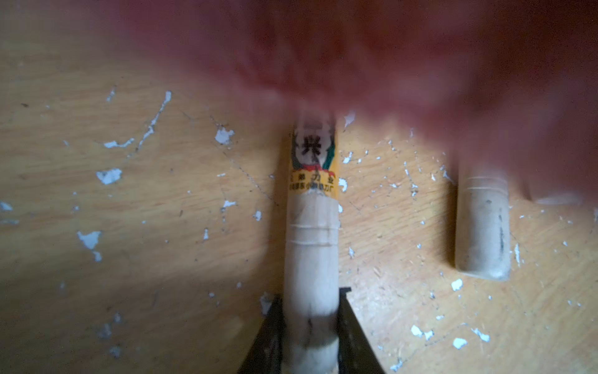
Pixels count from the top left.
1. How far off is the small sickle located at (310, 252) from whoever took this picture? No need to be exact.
approximately 3 inches
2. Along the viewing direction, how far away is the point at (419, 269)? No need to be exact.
approximately 5 inches
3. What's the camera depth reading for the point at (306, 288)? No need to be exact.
approximately 3 inches
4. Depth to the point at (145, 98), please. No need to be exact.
approximately 4 inches
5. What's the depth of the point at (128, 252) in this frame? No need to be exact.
approximately 3 inches
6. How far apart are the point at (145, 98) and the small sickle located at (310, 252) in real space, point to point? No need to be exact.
approximately 4 inches
